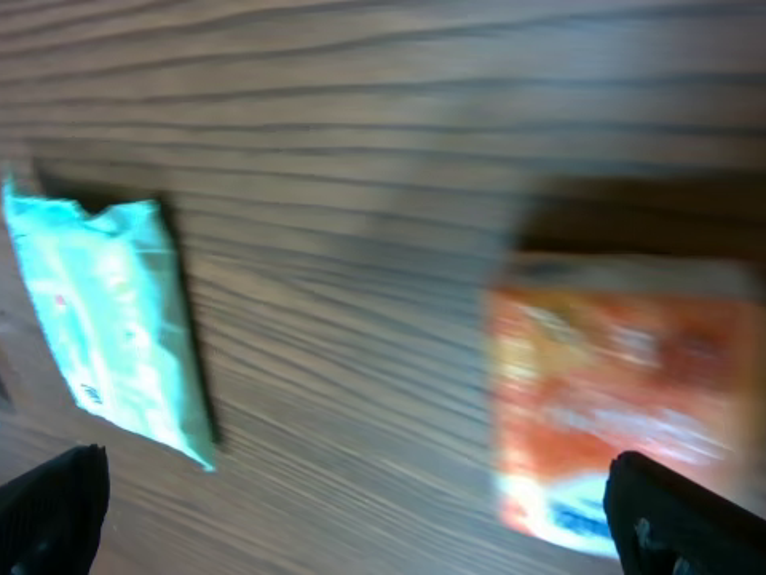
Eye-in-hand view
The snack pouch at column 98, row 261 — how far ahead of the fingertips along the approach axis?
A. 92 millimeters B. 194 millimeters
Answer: A
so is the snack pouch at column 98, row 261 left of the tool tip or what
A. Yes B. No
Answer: A
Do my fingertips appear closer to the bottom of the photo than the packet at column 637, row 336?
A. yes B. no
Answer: A
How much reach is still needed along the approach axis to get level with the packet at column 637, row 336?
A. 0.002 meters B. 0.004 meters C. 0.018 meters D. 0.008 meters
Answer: C
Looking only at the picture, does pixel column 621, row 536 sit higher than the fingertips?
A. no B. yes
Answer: A
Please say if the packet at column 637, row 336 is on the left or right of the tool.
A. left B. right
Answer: B
